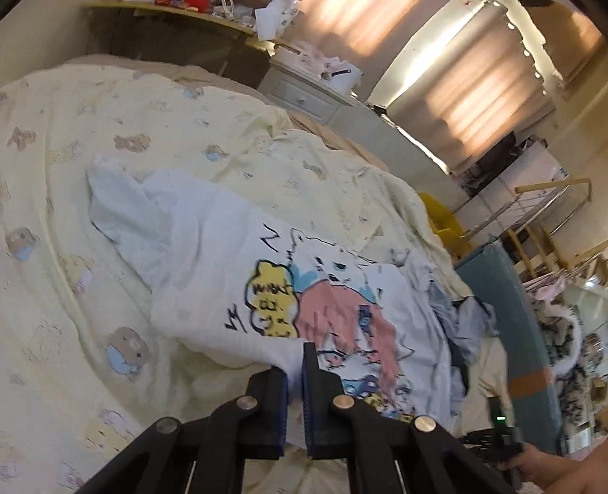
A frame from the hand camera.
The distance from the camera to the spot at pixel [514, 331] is 24 inches.
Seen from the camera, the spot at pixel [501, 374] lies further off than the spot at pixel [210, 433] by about 19 inches.
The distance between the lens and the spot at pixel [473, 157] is 80 inches.
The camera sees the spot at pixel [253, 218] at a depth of 16 inches.
